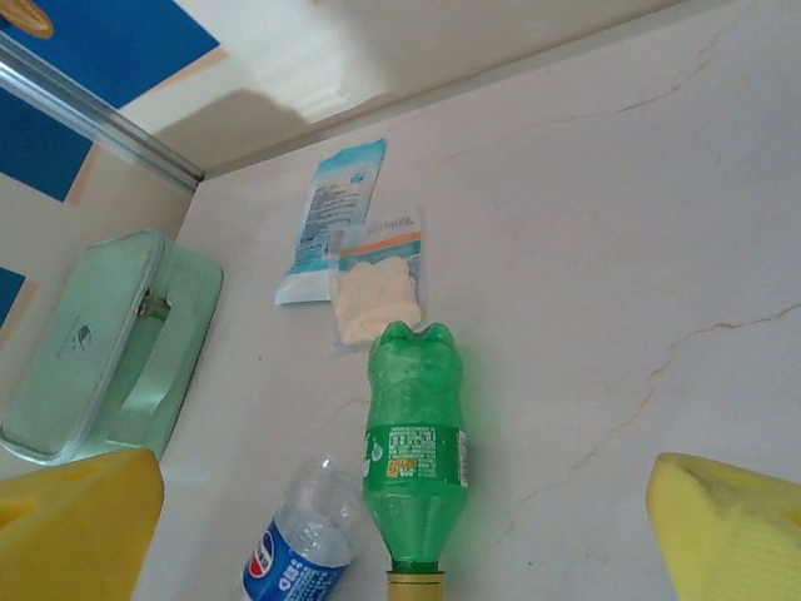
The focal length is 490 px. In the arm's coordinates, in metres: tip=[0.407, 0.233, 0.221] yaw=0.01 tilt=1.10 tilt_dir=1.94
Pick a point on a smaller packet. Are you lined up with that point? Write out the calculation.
Smaller packet: at (373, 256)
Where the gripper would land, going straight down: (639, 539)
Offset right in the picture ≈ -0.164 m
Offset up in the picture ≈ 0.226 m
Picture right, in the arm's axes = (cos(yaw), sin(yaw)) = (cos(0.01), sin(0.01)) = (1.000, 0.010)
Picture up, in the arm's axes = (-sin(yaw), cos(yaw)) = (-0.010, 1.000)
Move = offset right × picture right + offset up × picture up = -0.164 × (1.000, 0.010) + 0.226 × (-0.010, 1.000) = (-0.166, 0.224) m
Goal = tip + move = (0.407, 0.233) + (-0.166, 0.224) = (0.241, 0.457) m
Length of the move = √((-0.166)² + 0.224²) = 0.279 m
Lined up (within 0.02 m)? 0.279 ≥ 0.02, so no
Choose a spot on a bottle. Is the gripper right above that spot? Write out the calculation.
Bottle: at (416, 453)
Where the gripper would land, going straight down: (639, 539)
Offset right in the picture ≈ -0.094 m
Offset up in the picture ≈ 0.043 m
Picture right, in the arm's axes = (cos(yaw), sin(yaw)) = (cos(0.01), sin(0.01)) = (1.000, 0.010)
Picture up, in the arm's axes = (-sin(yaw), cos(yaw)) = (-0.010, 1.000)
Move = offset right × picture right + offset up × picture up = -0.094 × (1.000, 0.010) + 0.043 × (-0.010, 1.000) = (-0.094, 0.042) m
Goal = tip + move = (0.407, 0.233) + (-0.094, 0.042) = (0.313, 0.275) m
Length of the move = √((-0.094)² + 0.042²) = 0.103 m
Lined up (within 0.02 m)? 0.103 ≥ 0.02, so no
